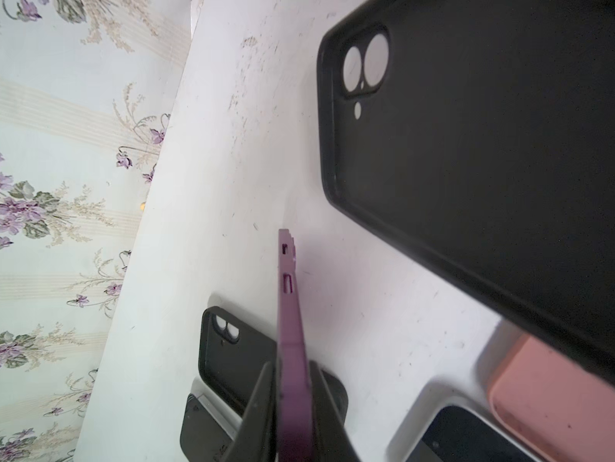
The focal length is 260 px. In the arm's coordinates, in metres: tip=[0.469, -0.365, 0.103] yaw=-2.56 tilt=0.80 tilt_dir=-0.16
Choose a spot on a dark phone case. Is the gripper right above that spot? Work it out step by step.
Dark phone case: pixel (231, 360)
Going straight down, the gripper lands at: (378, 314)
Error right in the image ≈ -0.136 m
Error up in the image ≈ -0.060 m
Image right, in the arm's axes = (cos(yaw), sin(yaw)) = (cos(-2.56), sin(-2.56)) = (-0.836, -0.549)
Image up, in the arm's axes = (-sin(yaw), cos(yaw)) = (0.549, -0.836)
Move = error right × image right + error up × image up = -0.136 × (-0.836, -0.549) + (-0.060) × (0.549, -0.836) = (0.081, 0.125) m
Goal = tip + move = (0.469, -0.365) + (0.081, 0.125) = (0.550, -0.240) m
Distance to move = √(0.081² + 0.125²) = 0.149 m
Lined up (within 0.02 m)? 0.149 ≥ 0.02, so no
